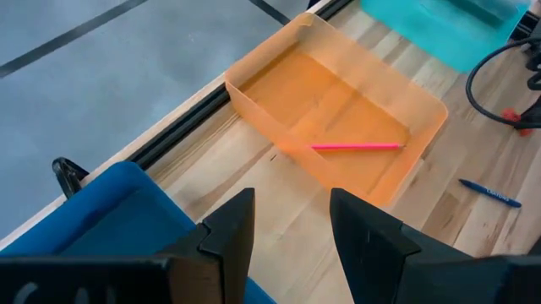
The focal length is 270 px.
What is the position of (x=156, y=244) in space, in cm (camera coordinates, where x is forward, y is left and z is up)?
(32.1, 13.6, -10.6)

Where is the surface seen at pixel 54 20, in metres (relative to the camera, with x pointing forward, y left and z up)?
(1.581, 1.271, 0.784)

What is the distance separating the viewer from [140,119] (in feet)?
4.508

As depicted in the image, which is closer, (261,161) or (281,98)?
(261,161)

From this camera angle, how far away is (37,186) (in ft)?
3.899

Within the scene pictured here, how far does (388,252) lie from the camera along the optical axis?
2.54 inches

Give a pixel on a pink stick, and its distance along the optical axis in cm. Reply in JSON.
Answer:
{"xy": [355, 145], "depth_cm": 39.9}

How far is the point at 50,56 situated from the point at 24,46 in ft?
0.503

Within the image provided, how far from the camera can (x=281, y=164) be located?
383mm

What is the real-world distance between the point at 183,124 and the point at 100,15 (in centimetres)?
174.9

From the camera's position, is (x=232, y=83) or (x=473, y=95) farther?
(x=473, y=95)

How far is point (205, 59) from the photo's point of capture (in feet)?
5.152

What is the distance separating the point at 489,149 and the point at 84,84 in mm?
1702

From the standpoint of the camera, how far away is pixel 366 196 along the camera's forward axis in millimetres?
348

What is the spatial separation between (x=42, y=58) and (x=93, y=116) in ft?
1.632

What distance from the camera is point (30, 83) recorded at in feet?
4.577

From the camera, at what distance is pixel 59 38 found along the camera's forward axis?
60.21 inches

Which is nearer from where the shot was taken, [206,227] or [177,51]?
[206,227]
